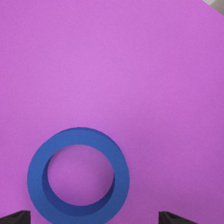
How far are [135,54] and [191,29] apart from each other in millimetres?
68

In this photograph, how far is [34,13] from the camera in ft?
0.804

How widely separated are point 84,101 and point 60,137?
0.049 metres

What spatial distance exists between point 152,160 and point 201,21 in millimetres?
165

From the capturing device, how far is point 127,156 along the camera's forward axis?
25.7cm

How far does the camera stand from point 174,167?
260 millimetres

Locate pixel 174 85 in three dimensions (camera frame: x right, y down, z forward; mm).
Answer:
(70, -30, 256)

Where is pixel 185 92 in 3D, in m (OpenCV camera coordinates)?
(0.084, -0.022, 0.257)

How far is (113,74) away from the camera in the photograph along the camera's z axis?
0.827ft

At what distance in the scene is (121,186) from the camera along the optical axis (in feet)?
0.768

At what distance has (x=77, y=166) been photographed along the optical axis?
255 millimetres

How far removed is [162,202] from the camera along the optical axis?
0.262 meters

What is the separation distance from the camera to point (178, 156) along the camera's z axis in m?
0.260

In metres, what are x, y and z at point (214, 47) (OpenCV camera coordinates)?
(0.115, -0.073, 0.256)

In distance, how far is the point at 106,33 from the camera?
249 mm
